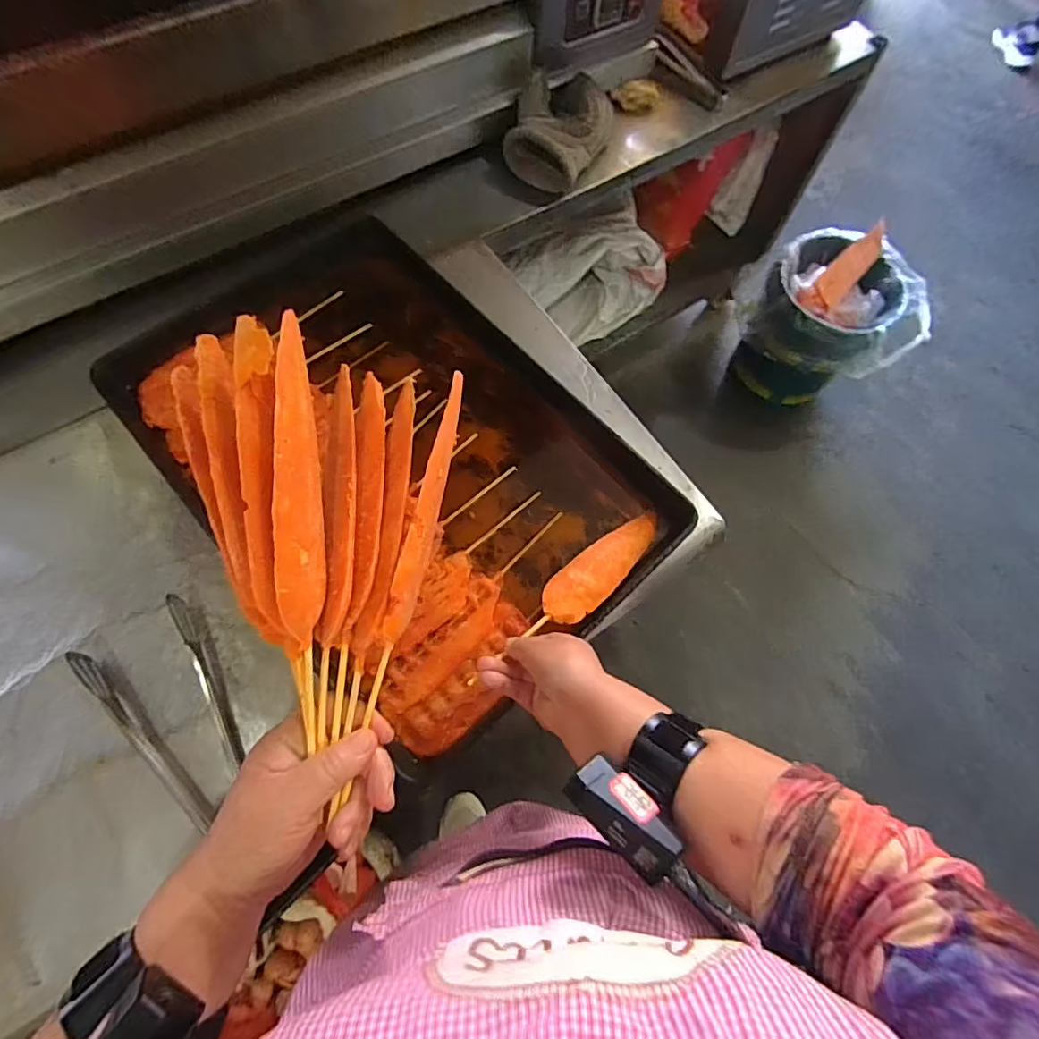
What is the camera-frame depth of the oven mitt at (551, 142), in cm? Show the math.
Edge pixels: (585, 73), (534, 189)
Real span across the line of sight ≈ 20.3 cm
Span in the image = √((585 − 534)² + (189 − 73)²) = 127 px
Focal length ≈ 550 px
Distance = focal length × real span / span in the image = 550 × 20.3 / 127 = 87.9 cm
